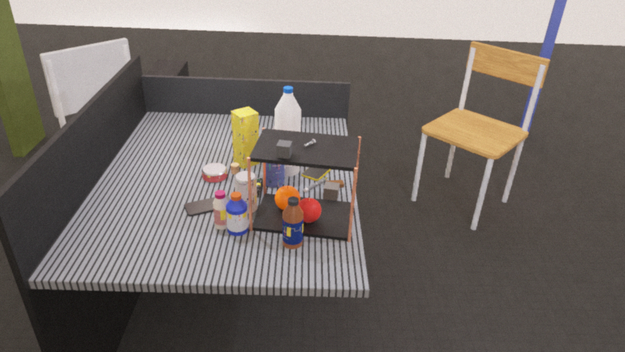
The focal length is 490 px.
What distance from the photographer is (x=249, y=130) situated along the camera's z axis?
170.0cm

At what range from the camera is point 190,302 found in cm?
210.9

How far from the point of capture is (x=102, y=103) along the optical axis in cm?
167.6

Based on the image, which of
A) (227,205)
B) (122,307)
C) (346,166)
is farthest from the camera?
(122,307)

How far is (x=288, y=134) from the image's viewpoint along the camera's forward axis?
1458 mm

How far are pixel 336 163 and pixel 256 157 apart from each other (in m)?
0.22

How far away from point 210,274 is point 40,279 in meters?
0.42

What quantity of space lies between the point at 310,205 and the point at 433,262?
3.838 ft

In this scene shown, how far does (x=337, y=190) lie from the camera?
1.58 meters

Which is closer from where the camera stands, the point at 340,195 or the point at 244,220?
the point at 244,220

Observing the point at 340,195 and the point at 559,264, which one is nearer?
the point at 340,195

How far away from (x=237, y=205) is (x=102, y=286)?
15.81 inches

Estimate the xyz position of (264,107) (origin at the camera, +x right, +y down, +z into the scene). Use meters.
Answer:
(-0.208, -0.296, 2.137)

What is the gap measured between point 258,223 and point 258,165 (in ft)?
1.22

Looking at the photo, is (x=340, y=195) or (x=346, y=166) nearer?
(x=346, y=166)

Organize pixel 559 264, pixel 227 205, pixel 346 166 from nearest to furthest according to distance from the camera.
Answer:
1. pixel 346 166
2. pixel 227 205
3. pixel 559 264

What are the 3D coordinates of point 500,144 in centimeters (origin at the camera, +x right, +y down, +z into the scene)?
(94.9, -15.7, 248.4)

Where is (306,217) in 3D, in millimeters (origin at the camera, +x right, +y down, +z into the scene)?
(-17, 122, 1443)

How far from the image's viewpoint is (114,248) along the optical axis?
1.36 m

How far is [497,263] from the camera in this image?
2.40 m

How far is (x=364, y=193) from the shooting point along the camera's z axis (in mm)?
2896

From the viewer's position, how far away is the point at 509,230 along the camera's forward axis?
2636mm

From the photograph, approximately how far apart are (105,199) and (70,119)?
10.48 inches
